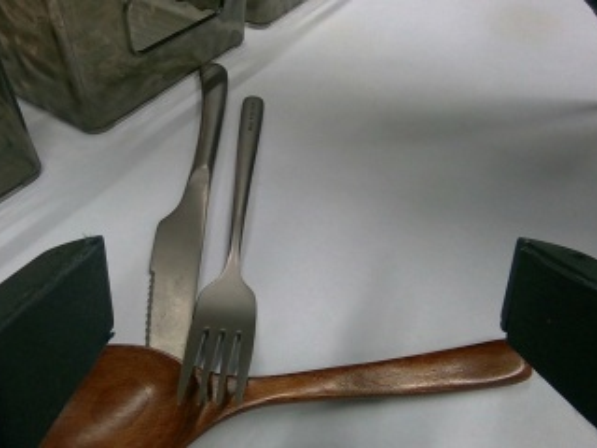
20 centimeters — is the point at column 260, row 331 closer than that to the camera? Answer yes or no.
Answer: yes
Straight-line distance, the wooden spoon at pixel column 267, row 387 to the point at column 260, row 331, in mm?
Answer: about 24 millimeters
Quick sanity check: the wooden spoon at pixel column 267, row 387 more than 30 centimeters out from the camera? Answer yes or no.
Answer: no
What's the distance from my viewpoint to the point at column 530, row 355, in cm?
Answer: about 7.6 centimeters
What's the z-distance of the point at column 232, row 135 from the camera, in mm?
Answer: about 227 millimeters
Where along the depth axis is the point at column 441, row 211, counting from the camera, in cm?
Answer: about 21.0 centimeters
